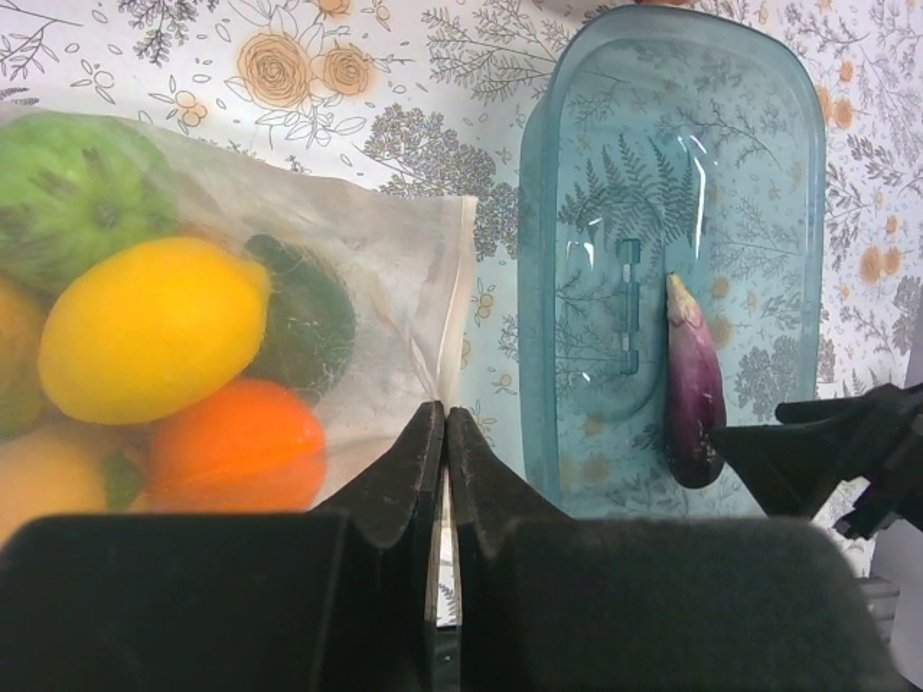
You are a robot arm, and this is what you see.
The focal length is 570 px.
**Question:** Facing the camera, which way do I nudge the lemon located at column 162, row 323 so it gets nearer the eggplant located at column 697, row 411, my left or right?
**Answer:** left

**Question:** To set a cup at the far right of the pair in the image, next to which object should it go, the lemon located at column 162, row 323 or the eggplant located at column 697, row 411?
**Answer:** the eggplant

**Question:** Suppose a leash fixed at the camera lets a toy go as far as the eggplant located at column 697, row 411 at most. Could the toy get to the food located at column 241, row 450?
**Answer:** yes

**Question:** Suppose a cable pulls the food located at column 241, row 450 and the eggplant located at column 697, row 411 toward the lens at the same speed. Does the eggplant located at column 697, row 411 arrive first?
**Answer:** no

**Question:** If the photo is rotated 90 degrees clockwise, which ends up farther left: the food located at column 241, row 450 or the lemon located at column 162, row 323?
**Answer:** the food

